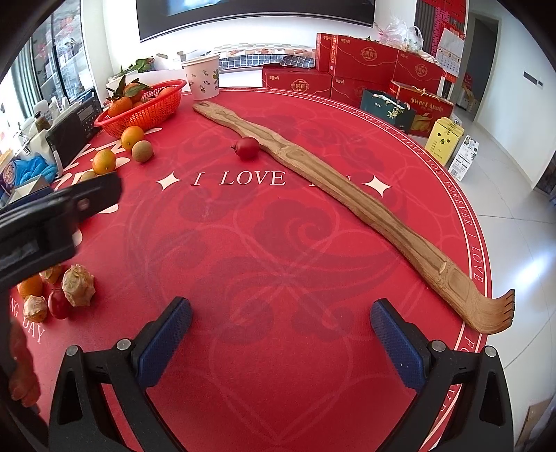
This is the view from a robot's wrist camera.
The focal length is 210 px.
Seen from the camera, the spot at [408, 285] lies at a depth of 11.8 centimetres.
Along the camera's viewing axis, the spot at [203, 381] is 8.7 centimetres out.
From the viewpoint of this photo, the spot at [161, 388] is 8.2 centimetres away.
